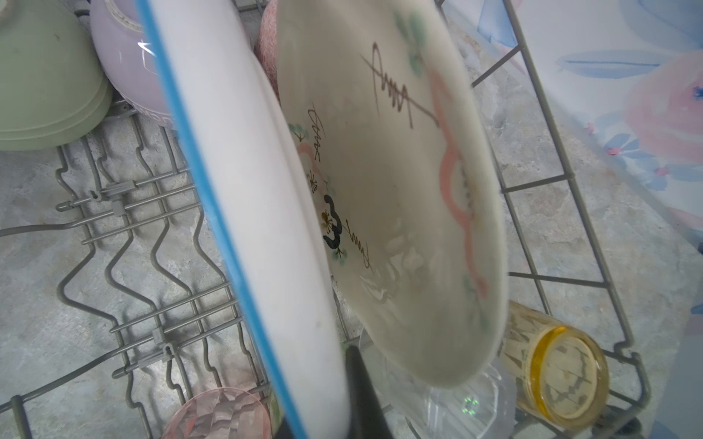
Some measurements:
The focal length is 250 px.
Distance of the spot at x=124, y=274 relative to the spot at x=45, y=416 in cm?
11.4 cm
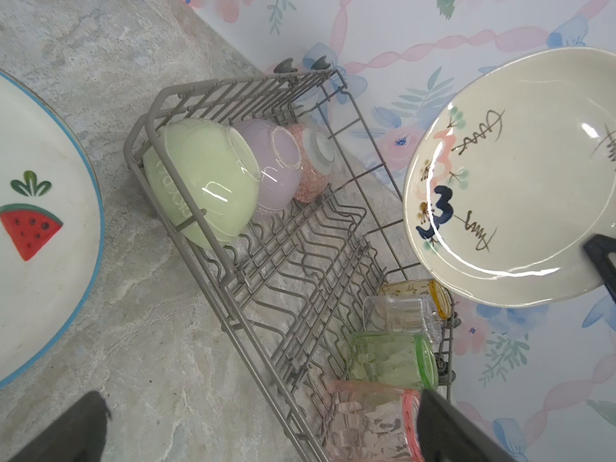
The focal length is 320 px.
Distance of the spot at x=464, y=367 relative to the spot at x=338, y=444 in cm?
56.6 cm
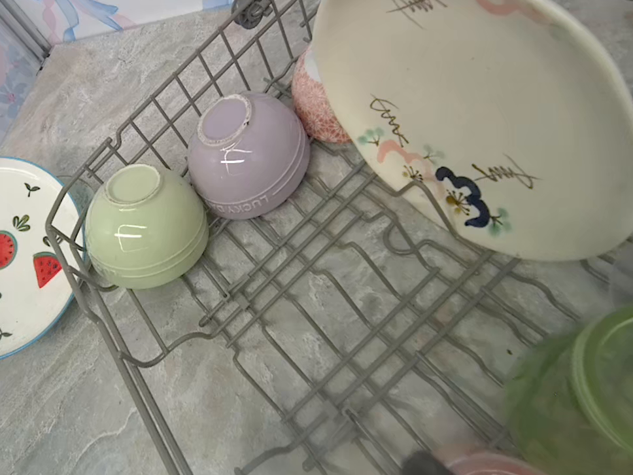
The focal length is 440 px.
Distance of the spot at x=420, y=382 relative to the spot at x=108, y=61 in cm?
57.5 cm
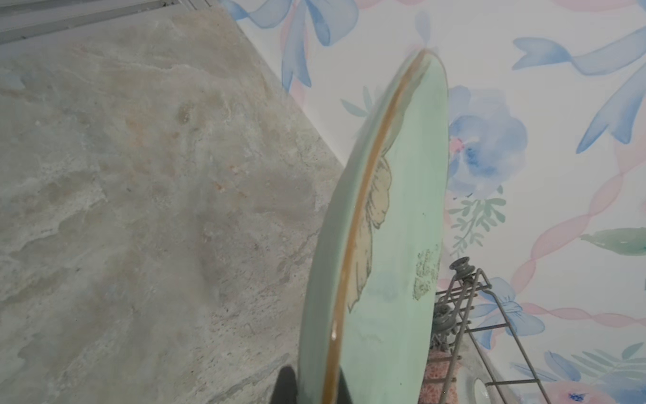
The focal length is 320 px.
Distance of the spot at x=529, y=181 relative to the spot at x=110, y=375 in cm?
49.5 cm
